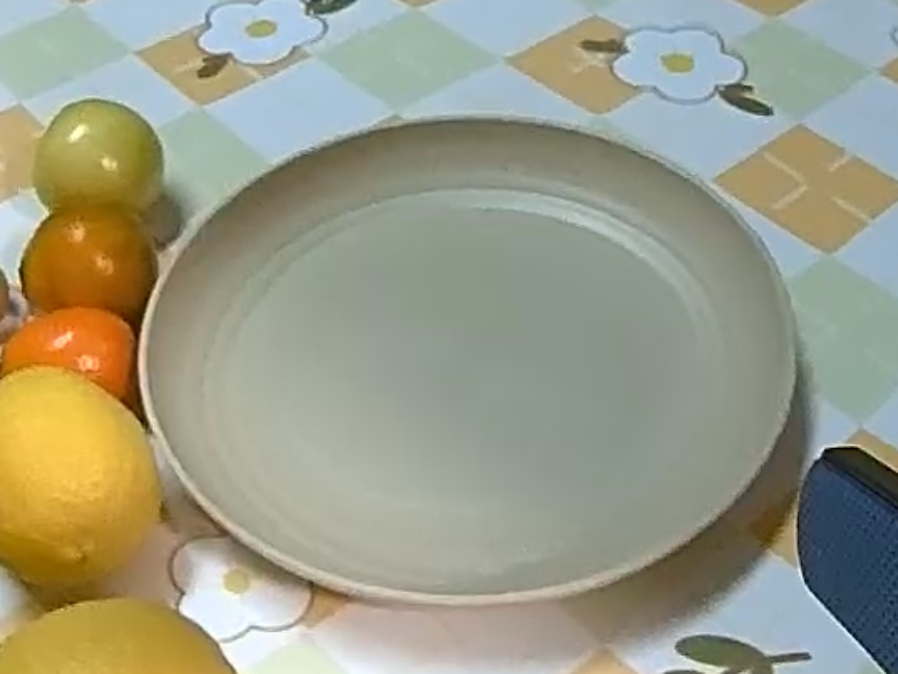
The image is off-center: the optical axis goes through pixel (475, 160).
Operator: Measured from the camera, what are the coordinates of the green apple along x right, y down, z forward? Please use centimeters.
Robot: (-10.1, -0.3, 41.7)
